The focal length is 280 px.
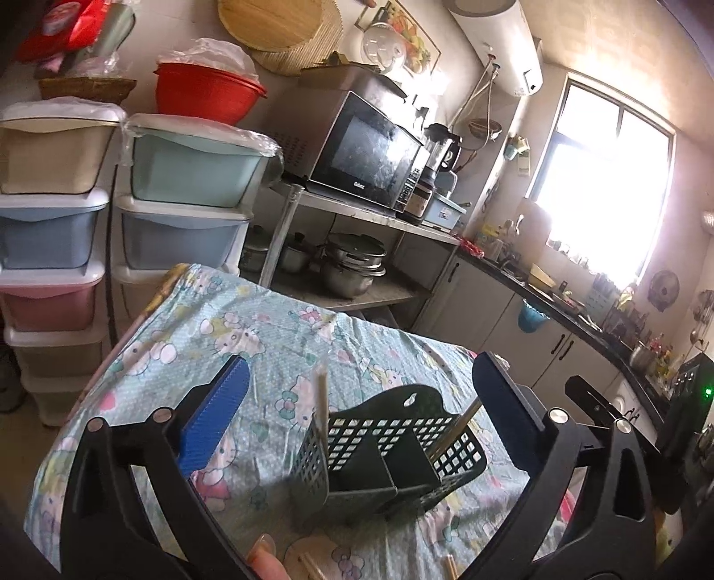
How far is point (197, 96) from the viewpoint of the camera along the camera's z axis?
383 millimetres

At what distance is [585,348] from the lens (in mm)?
1067

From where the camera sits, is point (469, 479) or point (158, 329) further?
point (158, 329)

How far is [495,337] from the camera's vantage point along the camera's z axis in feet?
4.613

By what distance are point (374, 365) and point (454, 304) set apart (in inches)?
47.14

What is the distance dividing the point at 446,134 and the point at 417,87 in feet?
1.440

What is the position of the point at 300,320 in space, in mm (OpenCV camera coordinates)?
(-111, 71, 540)

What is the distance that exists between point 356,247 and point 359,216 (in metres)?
0.233

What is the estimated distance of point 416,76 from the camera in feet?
3.574

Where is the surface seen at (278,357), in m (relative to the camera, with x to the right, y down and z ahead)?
(-0.124, 0.116, 0.418)

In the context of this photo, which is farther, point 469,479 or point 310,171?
point 310,171

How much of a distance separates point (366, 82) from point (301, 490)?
82.1 centimetres

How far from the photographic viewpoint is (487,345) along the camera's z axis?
1440 mm

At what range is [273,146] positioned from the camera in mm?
529

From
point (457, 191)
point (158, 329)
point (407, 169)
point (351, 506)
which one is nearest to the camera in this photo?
point (351, 506)

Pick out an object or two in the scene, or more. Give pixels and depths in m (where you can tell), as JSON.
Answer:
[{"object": "dark green slotted utensil holder", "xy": [384, 446]}, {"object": "cartoon-print tablecloth", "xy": [268, 339], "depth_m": 0.444}]

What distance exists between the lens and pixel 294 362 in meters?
0.423

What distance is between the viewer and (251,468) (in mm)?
231
